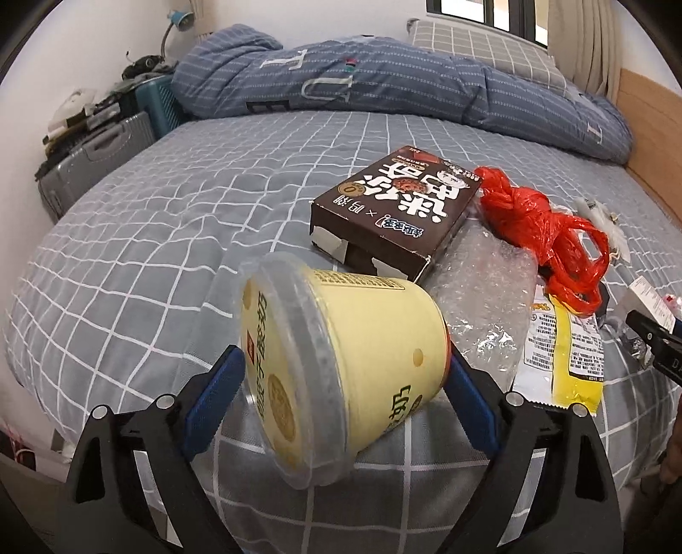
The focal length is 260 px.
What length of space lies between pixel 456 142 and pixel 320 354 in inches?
22.30

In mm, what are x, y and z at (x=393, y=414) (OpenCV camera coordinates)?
(18, 44, 76)

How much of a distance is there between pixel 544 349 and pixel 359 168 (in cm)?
28.8

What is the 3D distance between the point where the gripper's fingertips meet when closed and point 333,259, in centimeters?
8.2

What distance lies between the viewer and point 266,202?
0.264m

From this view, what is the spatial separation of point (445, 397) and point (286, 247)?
154 mm

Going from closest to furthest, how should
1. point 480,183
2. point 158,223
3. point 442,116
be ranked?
1. point 480,183
2. point 158,223
3. point 442,116

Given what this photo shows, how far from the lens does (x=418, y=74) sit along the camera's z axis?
52.1 cm

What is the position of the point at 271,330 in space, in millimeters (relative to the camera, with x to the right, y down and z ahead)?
(-19, 15, 74)

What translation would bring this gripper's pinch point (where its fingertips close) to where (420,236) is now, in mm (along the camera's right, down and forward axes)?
(51, -61, 23)

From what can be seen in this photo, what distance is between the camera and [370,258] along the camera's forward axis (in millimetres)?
167

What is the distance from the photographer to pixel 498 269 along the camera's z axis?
0.514ft

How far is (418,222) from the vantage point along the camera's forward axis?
162mm

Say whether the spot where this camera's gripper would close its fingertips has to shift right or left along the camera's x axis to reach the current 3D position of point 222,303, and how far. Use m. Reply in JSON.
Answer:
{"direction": "left", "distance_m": 0.076}

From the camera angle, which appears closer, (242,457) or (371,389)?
(371,389)

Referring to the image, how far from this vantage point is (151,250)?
21.3cm

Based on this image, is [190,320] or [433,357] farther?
[190,320]

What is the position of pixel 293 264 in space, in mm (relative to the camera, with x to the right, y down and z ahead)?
(-13, -5, 78)

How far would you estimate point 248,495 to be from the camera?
8.9cm

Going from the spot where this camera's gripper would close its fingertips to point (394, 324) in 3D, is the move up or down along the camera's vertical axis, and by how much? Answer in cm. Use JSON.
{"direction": "up", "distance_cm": 2.1}

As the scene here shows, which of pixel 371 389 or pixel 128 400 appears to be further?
pixel 128 400

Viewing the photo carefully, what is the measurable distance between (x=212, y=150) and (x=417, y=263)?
0.505 m

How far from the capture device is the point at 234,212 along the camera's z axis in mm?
252

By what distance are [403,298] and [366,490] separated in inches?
3.59

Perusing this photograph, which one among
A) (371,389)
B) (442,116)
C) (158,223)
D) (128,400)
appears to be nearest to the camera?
(371,389)

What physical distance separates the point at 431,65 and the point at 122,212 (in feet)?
2.570

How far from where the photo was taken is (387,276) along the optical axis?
0.163m
